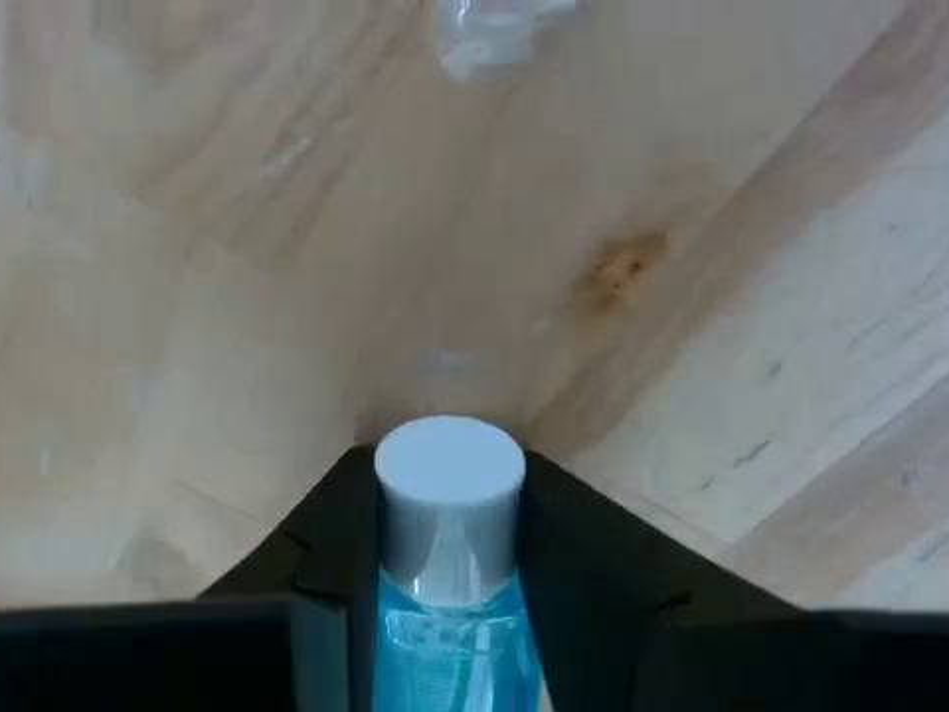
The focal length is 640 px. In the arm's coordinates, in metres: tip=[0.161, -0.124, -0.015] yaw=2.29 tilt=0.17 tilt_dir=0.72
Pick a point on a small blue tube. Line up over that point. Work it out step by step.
Small blue tube: at (445, 623)
Spot straight below the gripper: (449, 474)
Error right in the picture ≈ -0.001 m
Error up in the picture ≈ -0.011 m
Picture right, in the arm's axes = (cos(yaw), sin(yaw)) = (cos(2.29), sin(2.29)) = (-0.659, 0.752)
Picture up, in the arm's axes = (-sin(yaw), cos(yaw)) = (-0.752, -0.659)
Move = error right × picture right + error up × picture up = -0.001 × (-0.659, 0.752) + (-0.011) × (-0.752, -0.659) = (0.009, 0.006) m
Target = tip + move = (0.161, -0.124) + (0.009, 0.006) = (0.170, -0.118) m
Length of the move = √(0.009² + 0.006²) = 0.011 m
Lined up to begin with (within 0.02 m)? 0.011 < 0.02, so yes
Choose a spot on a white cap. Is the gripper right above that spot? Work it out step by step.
White cap: at (449, 475)
Spot straight below the gripper: (449, 474)
Error right in the picture ≈ -0.002 m
Error up in the picture ≈ 0.013 m
Picture right, in the arm's axes = (cos(yaw), sin(yaw)) = (cos(2.29), sin(2.29)) = (-0.659, 0.752)
Picture up, in the arm's axes = (-sin(yaw), cos(yaw)) = (-0.752, -0.659)
Move = error right × picture right + error up × picture up = -0.002 × (-0.659, 0.752) + 0.013 × (-0.752, -0.659) = (-0.008, -0.010) m
Target = tip + move = (0.161, -0.124) + (-0.008, -0.010) = (0.153, -0.134) m
Length of the move = √((-0.008)² + (-0.010)²) = 0.013 m
Lined up (within 0.02 m)? 0.013 < 0.02, so yes
